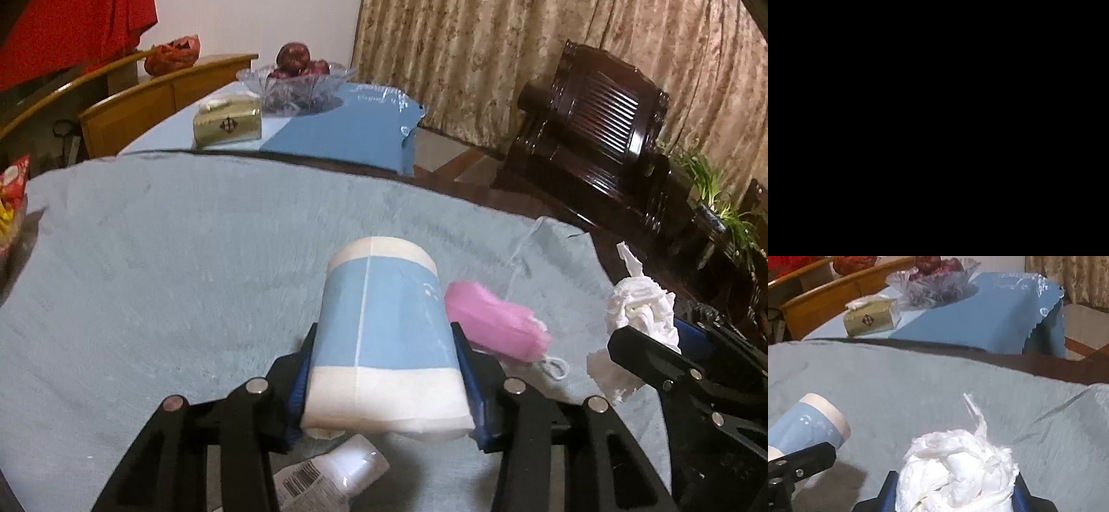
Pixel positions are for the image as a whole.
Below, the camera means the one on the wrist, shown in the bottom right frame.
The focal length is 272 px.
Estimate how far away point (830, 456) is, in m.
0.17
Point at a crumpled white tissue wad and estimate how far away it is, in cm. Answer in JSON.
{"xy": [953, 481], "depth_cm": 10.2}
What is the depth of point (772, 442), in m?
0.16
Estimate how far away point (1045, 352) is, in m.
0.98
